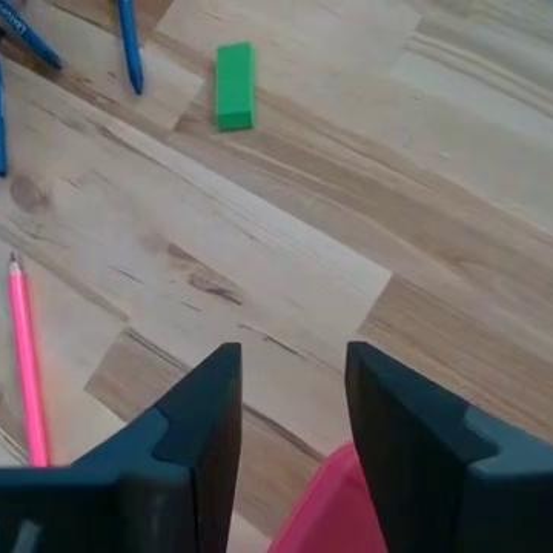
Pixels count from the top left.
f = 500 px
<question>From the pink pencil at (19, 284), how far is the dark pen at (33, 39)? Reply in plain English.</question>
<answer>roughly 155 millimeters</answer>
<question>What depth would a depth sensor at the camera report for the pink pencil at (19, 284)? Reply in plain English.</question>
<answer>About 276 millimeters.</answer>
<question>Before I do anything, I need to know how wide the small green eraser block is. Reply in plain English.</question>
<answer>About 21 millimeters.</answer>
